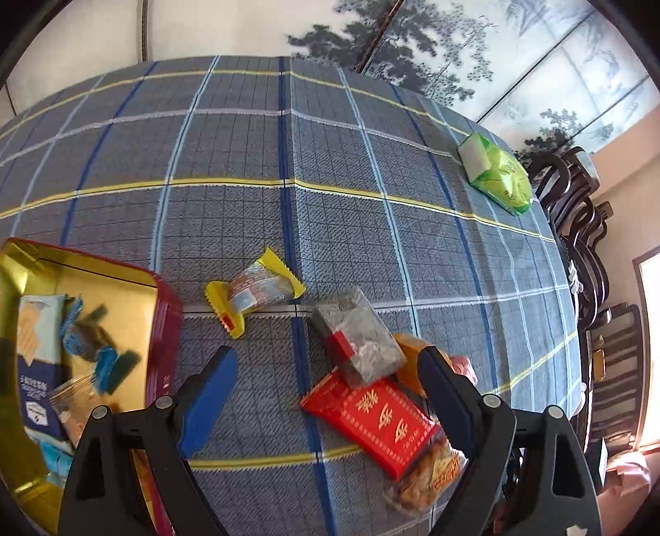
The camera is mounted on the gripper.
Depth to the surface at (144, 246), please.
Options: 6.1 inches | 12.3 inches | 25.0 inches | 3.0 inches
6.1 inches
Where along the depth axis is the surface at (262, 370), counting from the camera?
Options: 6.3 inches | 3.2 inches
6.3 inches
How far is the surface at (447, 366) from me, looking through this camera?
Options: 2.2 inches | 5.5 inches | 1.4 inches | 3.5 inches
3.5 inches
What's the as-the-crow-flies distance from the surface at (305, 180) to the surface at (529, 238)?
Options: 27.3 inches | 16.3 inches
16.3 inches
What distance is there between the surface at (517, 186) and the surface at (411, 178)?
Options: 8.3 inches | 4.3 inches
8.3 inches
